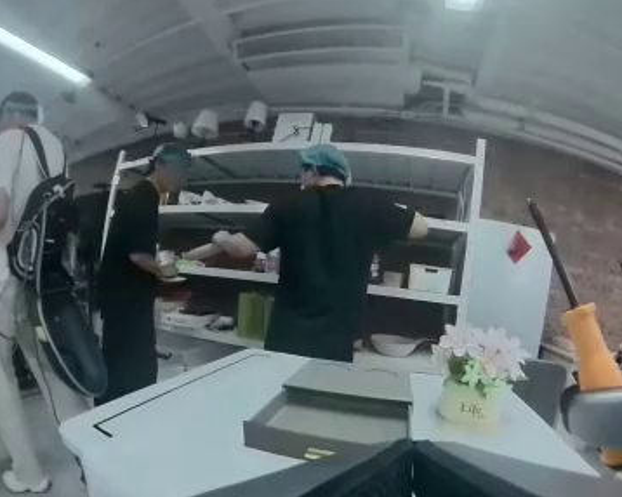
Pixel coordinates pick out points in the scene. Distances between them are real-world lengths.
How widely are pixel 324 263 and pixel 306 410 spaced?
63.2cm

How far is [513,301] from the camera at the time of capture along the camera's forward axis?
119.4 centimetres

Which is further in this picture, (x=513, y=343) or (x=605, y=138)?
(x=605, y=138)

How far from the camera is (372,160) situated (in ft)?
5.623

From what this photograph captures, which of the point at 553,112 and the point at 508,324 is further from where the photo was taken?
the point at 553,112

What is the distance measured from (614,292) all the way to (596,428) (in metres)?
2.820

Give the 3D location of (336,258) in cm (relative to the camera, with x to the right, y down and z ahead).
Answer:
(9.1, 3.4, 99.2)

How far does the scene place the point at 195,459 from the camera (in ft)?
0.922

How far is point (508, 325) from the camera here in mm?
1182

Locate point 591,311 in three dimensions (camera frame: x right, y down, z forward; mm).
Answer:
(136, 24, 78)

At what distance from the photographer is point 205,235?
2.575 metres

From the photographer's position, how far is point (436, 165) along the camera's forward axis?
1545 mm

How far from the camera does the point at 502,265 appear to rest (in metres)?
1.252

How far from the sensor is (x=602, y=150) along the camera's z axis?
4.431 ft

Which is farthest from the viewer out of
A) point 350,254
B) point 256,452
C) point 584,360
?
point 350,254

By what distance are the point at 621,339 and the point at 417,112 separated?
2.803 m

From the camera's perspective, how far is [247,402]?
0.458 m

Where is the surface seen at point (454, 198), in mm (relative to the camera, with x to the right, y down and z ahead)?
(1109, -449, 1926)

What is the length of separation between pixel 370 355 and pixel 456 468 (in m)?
1.536

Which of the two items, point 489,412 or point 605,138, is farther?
point 605,138

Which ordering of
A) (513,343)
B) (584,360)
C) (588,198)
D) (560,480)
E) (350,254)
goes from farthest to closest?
(588,198), (350,254), (513,343), (584,360), (560,480)

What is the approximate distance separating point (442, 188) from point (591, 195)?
150.6cm

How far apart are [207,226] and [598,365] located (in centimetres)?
271.2
